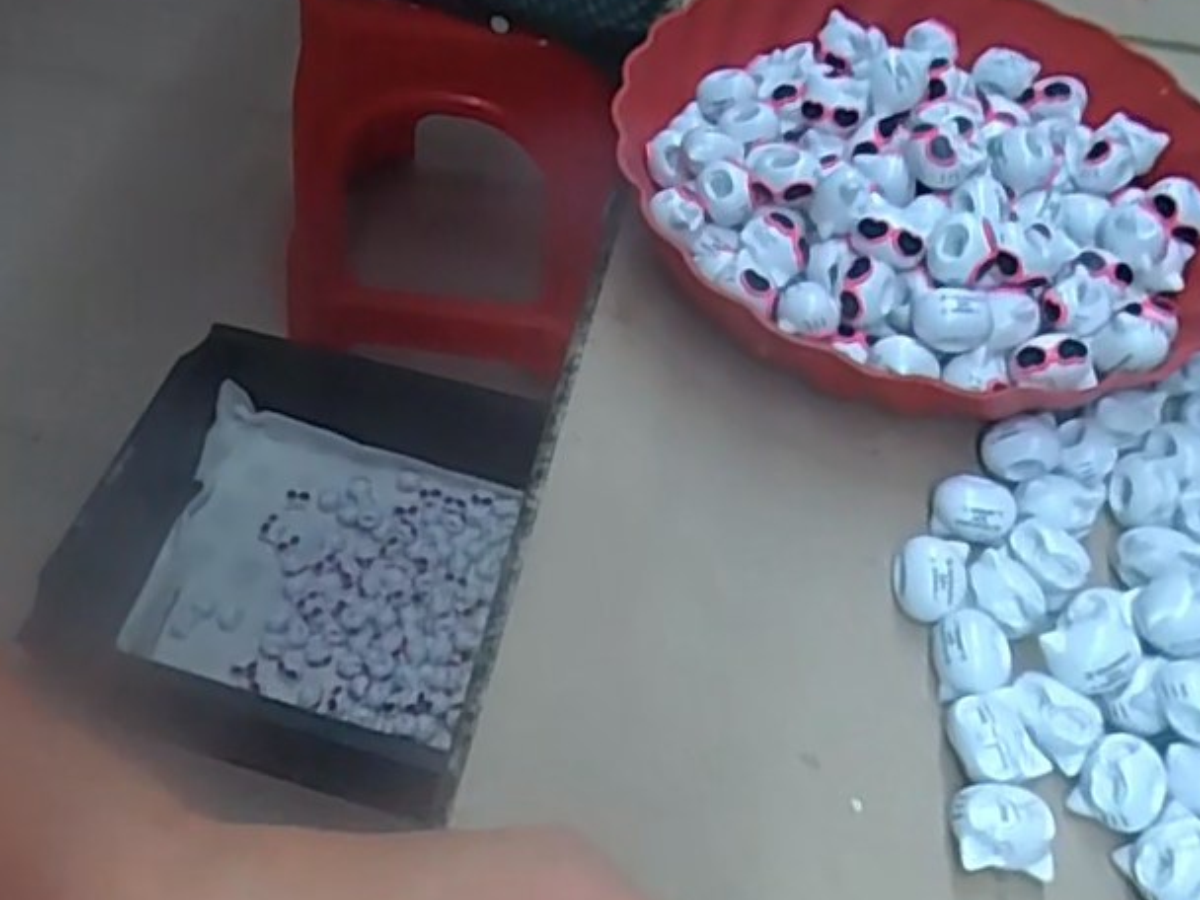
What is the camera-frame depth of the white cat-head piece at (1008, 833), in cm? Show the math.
Edge pixels: (950, 829), (1056, 829)
Real span across the view ≈ 2.9 cm
Apparent span = 1056 - 950 = 106 px
Focal length ≈ 1120 px
Depth = focal length × real span / apparent span = 1120 × 2.9 / 106 = 30.6 cm
